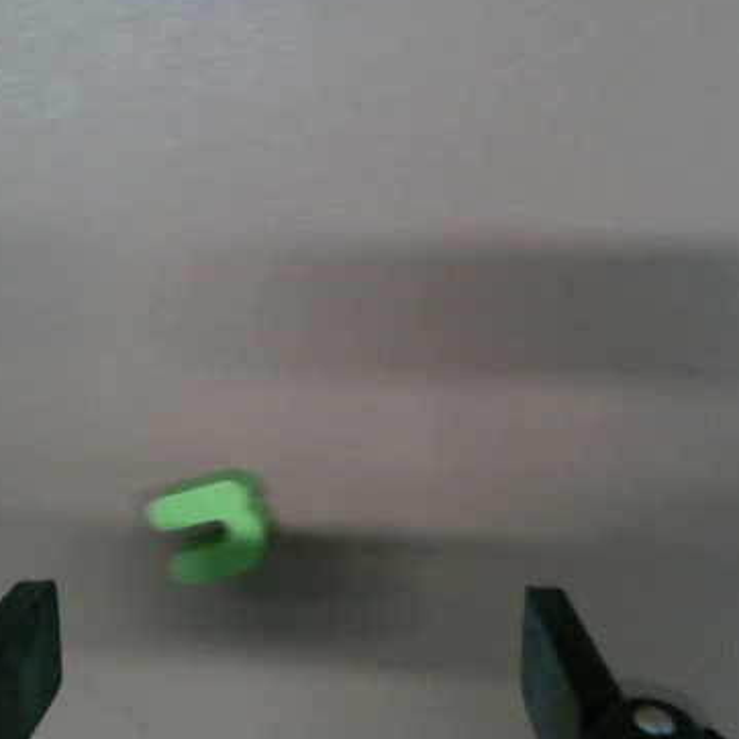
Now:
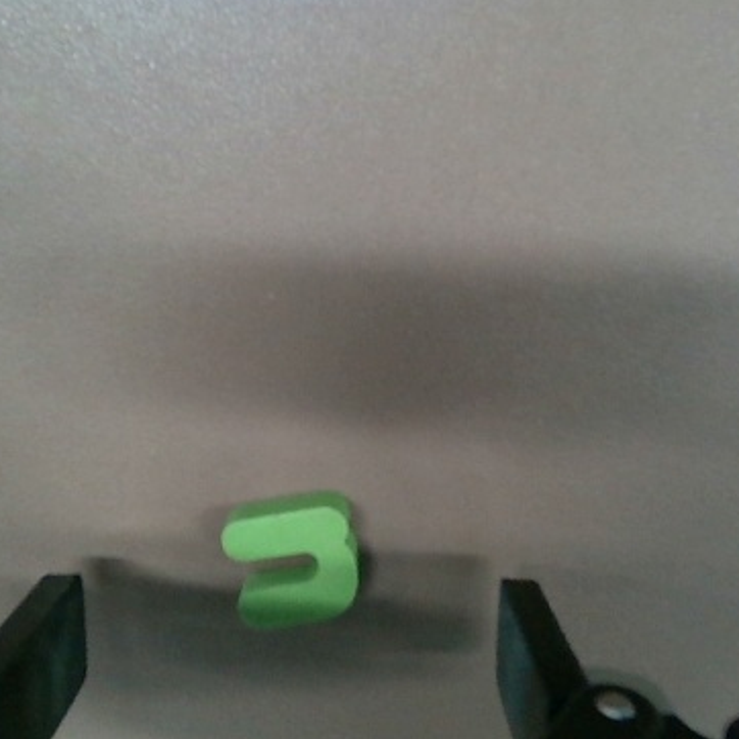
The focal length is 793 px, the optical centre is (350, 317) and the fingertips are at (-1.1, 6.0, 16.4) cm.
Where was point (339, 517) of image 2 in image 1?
[244, 489]
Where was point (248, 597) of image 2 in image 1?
[177, 558]
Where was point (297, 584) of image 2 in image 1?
[216, 546]
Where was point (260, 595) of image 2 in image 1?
[187, 556]
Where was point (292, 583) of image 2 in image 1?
[213, 545]
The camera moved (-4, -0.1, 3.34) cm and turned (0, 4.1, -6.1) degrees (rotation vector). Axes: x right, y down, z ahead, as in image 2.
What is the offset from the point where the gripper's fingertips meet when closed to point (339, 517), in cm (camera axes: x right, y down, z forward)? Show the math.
In image 1: (244, 489)
Lens distortion: small
Without the rotation = (244, 489) rotated by (0, -4.1, 6.1) degrees = (168, 476)
Shift in x = 168 - 339 = -171 px
Pixels from centre = 168 - 350 = -182 px
Depth = (focal length * move right - pixels from centre * move ahead) / shift = (793 * (-4) - (-182) * 3.34) / (-171) = (-3172 - (-607.88)) / (-171) = -2564.12 / (-171) = 15.0 cm
Right of the camera = (x - centre x) * depth / focal length = (339 - 350) * 15.0 / 793 = -0.2 cm
Down from the camera = (y - centre y) * depth / focal length = (517 - 317) * 15.0 / 793 = 3.8 cm
From the fingertips = (right, down, depth) - fingertips = (-0.2, 3.8, 15.0) - (-1.1, 6.0, 16.4) = (0.9, -2.2, -1.4) cm
Between the fingers? no
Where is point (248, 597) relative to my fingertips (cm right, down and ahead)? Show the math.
In image 1: (177, 558)
Lens distortion: small
Without the rotation = (177, 558) rotated by (0, -4.1, 6.1) degrees = (91, 540)
Shift in x = 91 - 248 = -157 px
Pixels from centre = 91 - 350 = -259 px
Depth = (focal length * move right - pixels from centre * move ahead) / shift = (793 * (-4) - (-259) * 3.34) / (-157) = (-3172 - (-865.06)) / (-157) = -2306.94 / (-157) = 14.7 cm
Right of the camera = (x - centre x) * depth / focal length = (248 - 350) * 14.7 / 793 = -1.9 cm
Down from the camera = (y - centre y) * depth / focal length = (597 - 317) * 14.7 / 793 = 5.2 cm
From the fingertips = (right, down, depth) - fingertips = (-1.9, 5.2, 14.7) - (-1.1, 6.0, 16.4) = (-0.8, -0.8, -1.7) cm
Between the fingers? maybe
